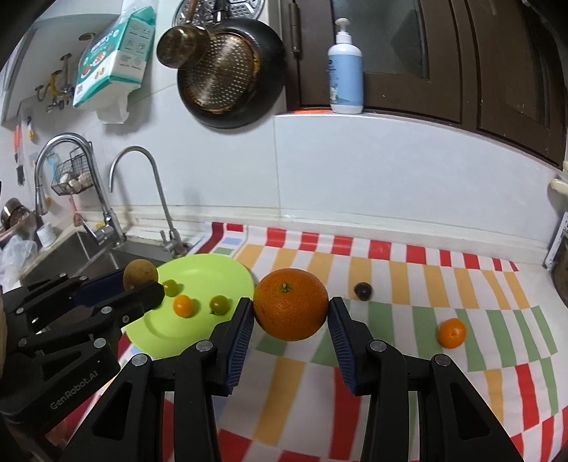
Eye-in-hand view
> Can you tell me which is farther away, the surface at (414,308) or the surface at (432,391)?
surface at (414,308)
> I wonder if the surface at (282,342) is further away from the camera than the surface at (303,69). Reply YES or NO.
NO
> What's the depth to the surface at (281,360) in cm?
23.6
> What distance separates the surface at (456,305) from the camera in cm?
26.8
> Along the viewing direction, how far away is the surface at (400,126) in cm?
31.5
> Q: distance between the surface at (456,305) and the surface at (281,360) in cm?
28.3
